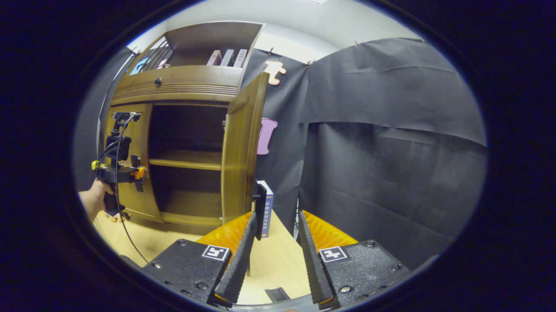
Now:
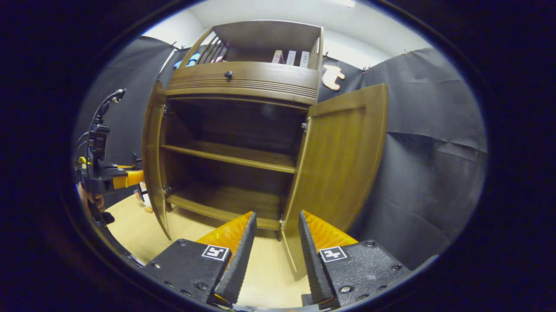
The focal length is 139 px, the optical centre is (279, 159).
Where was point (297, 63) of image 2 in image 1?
[232, 62]
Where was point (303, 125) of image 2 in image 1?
[223, 122]
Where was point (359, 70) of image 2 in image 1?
[302, 64]
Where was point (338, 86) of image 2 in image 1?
[277, 81]
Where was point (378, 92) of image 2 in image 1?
[256, 83]
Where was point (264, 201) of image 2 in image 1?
[208, 200]
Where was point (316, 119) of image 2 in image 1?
[231, 116]
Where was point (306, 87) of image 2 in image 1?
[227, 85]
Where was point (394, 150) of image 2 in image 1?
[332, 139]
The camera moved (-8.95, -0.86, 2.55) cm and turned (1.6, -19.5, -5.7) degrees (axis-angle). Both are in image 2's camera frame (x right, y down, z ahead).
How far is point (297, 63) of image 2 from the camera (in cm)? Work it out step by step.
In image 1: (232, 62)
Lens distortion: too large to triangulate
Depth by eye: about 59.0 cm
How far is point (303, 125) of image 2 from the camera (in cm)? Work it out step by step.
In image 1: (223, 122)
Lens distortion: too large to triangulate
Depth by eye: about 40.6 cm
